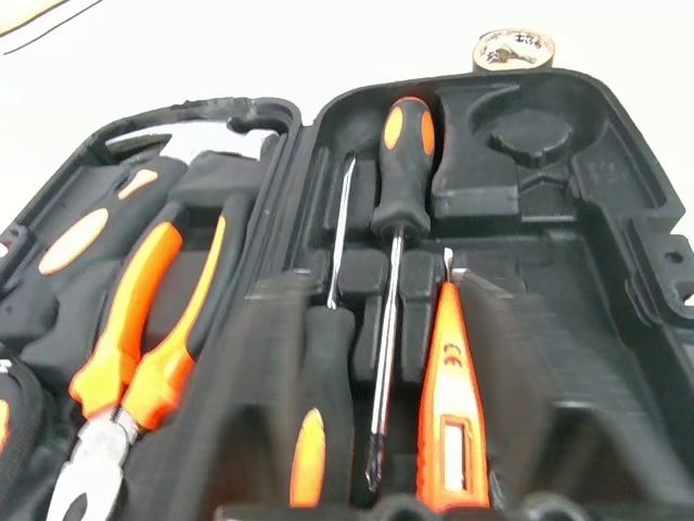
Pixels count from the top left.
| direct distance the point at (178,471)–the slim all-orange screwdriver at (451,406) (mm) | 72 |
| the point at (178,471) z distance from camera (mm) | 70 |
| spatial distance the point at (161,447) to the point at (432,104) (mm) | 191 |
